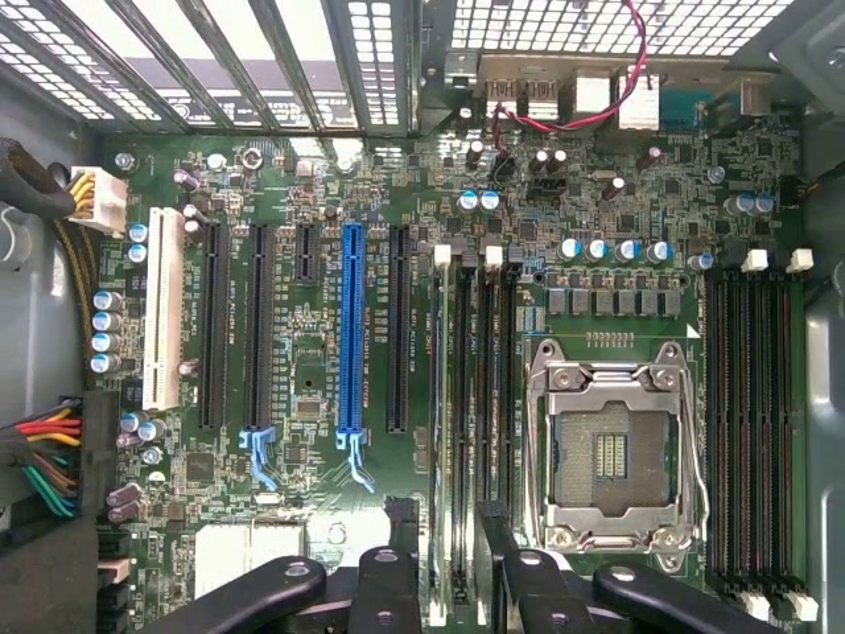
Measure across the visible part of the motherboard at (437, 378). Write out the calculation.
Actual size ~ 31.4 cm
Edge pixels: (110, 388), (800, 368)
Apparent size = sqrt((800 - 110)**2 + (388 - 368)**2) = 690 px
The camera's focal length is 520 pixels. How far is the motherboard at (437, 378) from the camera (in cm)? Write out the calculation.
Depth = focal length * actual size / apparent size = 520 * 31.4 / 690 = 23.7 cm
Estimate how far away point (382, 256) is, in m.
0.237
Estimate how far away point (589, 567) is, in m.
0.232
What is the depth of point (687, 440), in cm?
23.4
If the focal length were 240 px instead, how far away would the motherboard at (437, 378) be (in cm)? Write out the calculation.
Depth = focal length * actual size / apparent size = 240 * 31.4 / 690 = 10.9 cm
